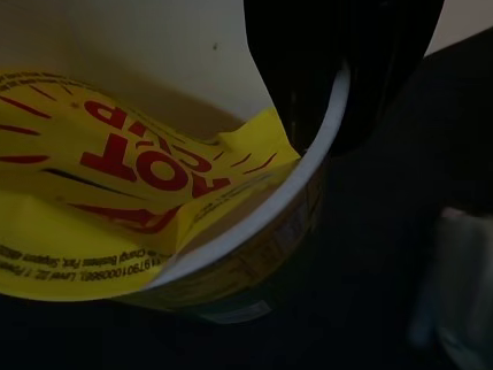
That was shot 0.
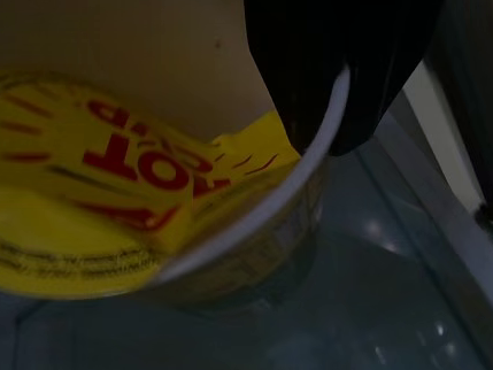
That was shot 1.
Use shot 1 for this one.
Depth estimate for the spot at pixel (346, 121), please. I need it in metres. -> 0.083
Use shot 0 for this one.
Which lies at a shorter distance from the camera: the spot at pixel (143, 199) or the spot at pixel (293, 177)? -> spot at pixel (293, 177)
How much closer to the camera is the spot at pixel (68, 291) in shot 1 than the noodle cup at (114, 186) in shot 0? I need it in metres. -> 0.039
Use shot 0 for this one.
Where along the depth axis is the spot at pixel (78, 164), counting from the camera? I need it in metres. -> 0.105
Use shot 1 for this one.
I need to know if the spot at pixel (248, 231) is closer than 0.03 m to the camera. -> No
